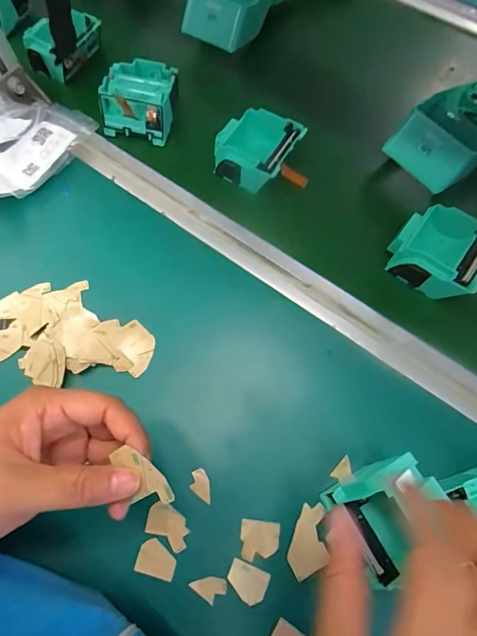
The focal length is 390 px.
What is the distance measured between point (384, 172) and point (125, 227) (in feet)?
0.933

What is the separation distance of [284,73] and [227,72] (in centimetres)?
7.6

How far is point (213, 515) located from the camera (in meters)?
0.301

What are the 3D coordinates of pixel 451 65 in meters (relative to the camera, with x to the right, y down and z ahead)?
(0.277, -0.329, 0.502)

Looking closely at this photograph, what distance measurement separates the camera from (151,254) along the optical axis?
15.46 inches

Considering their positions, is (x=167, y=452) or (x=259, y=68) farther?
(x=259, y=68)

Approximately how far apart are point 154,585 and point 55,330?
219 mm

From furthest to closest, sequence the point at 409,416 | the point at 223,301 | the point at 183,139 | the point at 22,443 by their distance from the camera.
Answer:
the point at 183,139 → the point at 223,301 → the point at 409,416 → the point at 22,443

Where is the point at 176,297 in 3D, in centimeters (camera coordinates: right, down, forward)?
(-6.2, -2.0, 38.5)

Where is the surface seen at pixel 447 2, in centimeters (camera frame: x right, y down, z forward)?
(27.2, -41.1, 50.2)

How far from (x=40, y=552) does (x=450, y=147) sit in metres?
0.495

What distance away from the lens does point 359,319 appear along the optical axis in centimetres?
35.9

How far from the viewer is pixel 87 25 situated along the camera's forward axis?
45.0 cm

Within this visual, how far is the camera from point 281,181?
44.8cm

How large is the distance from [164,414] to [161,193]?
226 millimetres

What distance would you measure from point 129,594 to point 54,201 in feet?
1.169

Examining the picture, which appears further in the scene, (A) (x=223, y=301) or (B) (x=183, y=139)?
(B) (x=183, y=139)

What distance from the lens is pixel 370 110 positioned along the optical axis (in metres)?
0.514

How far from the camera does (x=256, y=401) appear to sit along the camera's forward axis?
0.342 metres

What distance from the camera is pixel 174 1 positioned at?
0.507 m

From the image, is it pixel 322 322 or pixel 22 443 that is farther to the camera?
pixel 322 322

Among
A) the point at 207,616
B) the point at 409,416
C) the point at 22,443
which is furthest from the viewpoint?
the point at 409,416

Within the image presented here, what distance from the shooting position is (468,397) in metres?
0.328
